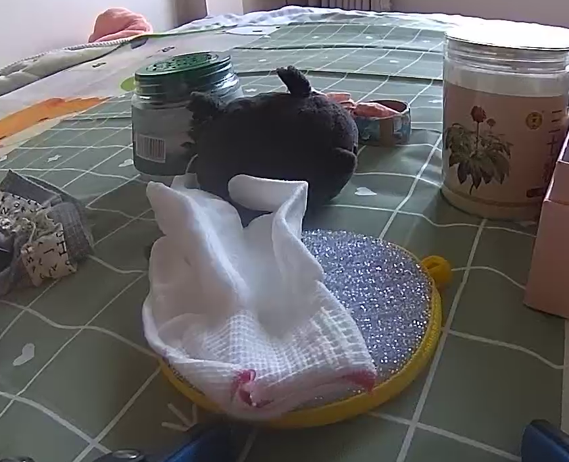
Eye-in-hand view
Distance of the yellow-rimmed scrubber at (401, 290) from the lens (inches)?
7.2 in
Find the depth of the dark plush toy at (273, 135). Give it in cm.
25.7 cm
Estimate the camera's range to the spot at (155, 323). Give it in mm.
176 mm
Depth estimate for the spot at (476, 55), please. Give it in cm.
24.1 cm
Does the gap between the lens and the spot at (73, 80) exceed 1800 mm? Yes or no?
No
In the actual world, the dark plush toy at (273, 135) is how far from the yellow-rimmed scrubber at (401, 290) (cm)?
11.4 cm
